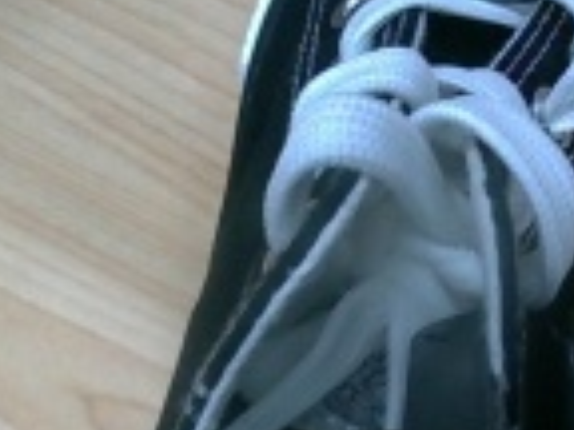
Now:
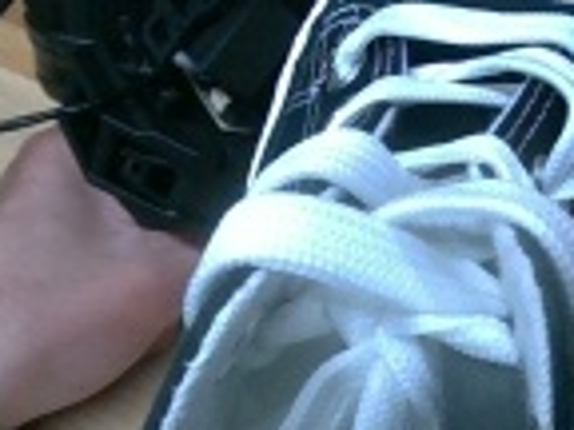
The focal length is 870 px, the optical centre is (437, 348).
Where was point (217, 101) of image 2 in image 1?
out of view
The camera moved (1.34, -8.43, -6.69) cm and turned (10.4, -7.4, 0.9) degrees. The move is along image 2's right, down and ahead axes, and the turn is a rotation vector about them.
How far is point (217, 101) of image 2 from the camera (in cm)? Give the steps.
In image 1: out of view, so can't triangulate
Estimated depth ≈ 25.3 cm
